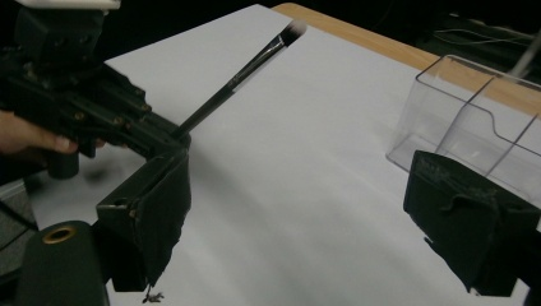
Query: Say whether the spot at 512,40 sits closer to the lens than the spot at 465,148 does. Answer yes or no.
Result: no
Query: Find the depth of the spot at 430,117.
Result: approximately 237 millimeters
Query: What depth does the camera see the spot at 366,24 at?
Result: approximately 1470 millimeters
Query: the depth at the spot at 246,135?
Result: approximately 339 millimeters
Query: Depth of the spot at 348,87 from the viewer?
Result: approximately 395 millimeters
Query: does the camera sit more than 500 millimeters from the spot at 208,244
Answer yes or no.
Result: no
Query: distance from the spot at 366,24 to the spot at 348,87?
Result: approximately 1290 millimeters
